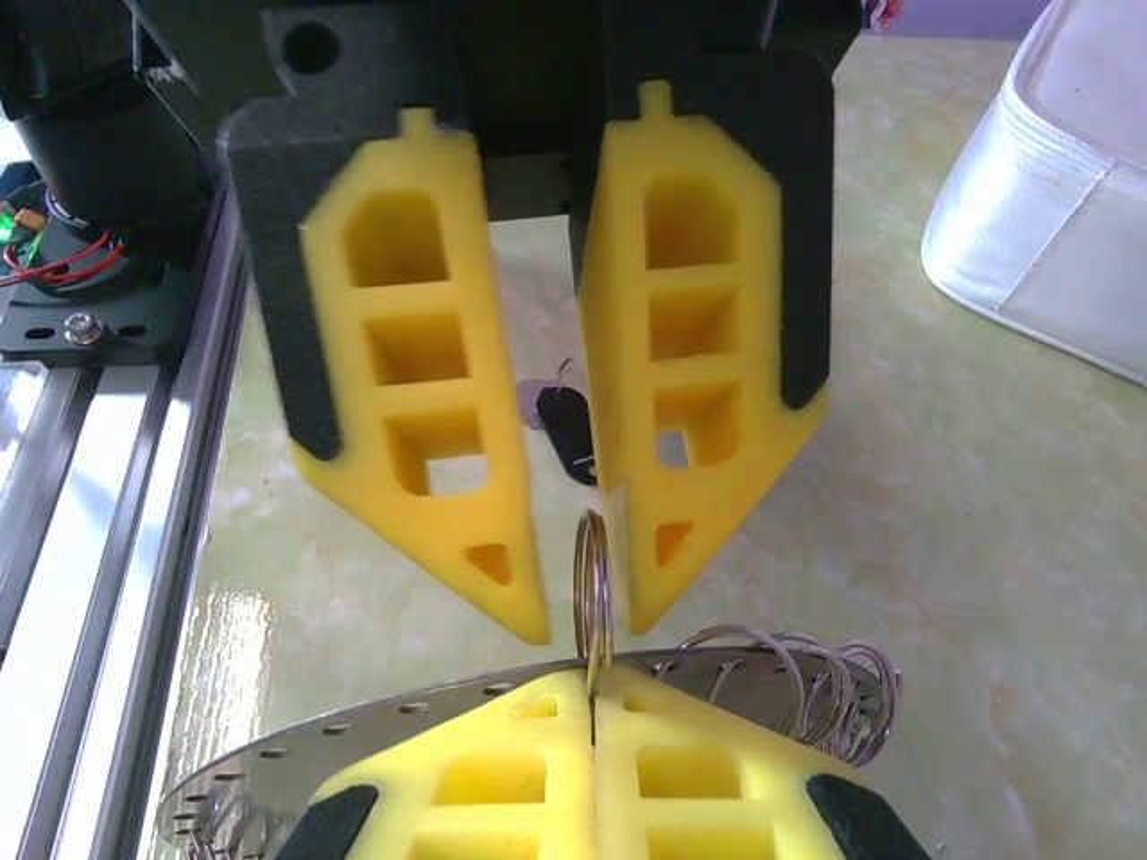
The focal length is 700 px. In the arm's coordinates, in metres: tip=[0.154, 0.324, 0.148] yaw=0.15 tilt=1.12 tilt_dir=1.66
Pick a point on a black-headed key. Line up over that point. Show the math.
Black-headed key: pixel (567, 430)
Where the gripper would land: (535, 857)
Gap right in the image: about 0.008 m
Gap up in the image: about 0.149 m
Image right, in the arm's axes = (cos(yaw), sin(yaw)) = (cos(0.15), sin(0.15)) = (0.989, 0.149)
Image up, in the arm's axes = (-sin(yaw), cos(yaw)) = (-0.149, 0.989)
Move = gap right * image right + gap up * image up = 0.008 * (0.989, 0.149) + 0.149 * (-0.149, 0.989) = (-0.014, 0.149) m
New position = tip + move = (0.154, 0.324) + (-0.014, 0.149) = (0.140, 0.473) m
Distance to move = sqrt((-0.014)^2 + 0.149^2) = 0.150 m
Already lined up (within 0.02 m)? 0.150 >= 0.02, so no
